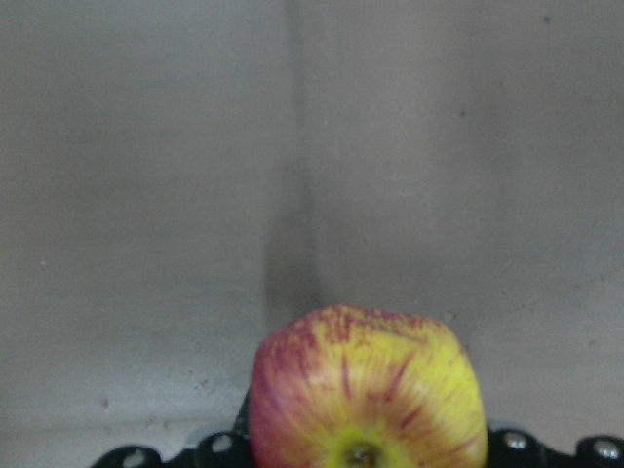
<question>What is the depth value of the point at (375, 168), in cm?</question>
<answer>18.7 cm</answer>
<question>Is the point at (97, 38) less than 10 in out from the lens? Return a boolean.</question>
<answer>true</answer>
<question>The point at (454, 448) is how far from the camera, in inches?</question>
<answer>4.1 in</answer>
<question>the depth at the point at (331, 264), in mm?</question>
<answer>187 mm</answer>
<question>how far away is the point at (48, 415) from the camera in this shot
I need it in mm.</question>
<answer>191 mm</answer>
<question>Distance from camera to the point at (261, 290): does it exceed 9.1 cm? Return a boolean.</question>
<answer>true</answer>
